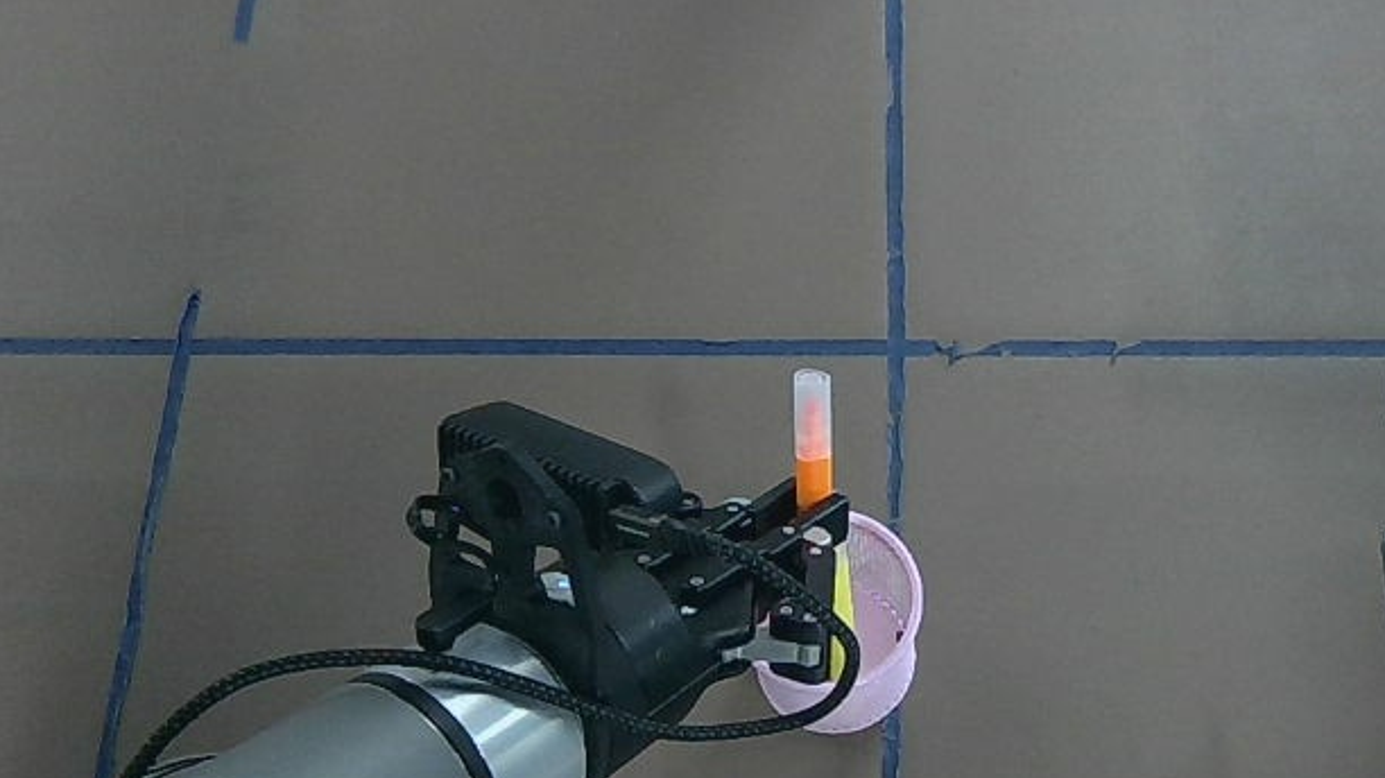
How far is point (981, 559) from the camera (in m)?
0.85
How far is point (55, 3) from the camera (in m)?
0.98
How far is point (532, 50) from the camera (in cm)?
97.3
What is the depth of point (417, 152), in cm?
94.0
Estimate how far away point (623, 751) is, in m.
0.54
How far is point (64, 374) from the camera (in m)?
0.89
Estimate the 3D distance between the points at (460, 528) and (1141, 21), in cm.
63.0
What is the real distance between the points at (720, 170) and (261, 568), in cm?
34.3
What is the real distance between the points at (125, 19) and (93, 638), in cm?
40.3
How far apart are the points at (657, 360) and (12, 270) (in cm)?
37.7
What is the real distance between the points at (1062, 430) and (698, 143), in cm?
28.0
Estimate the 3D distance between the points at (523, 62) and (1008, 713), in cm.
50.2
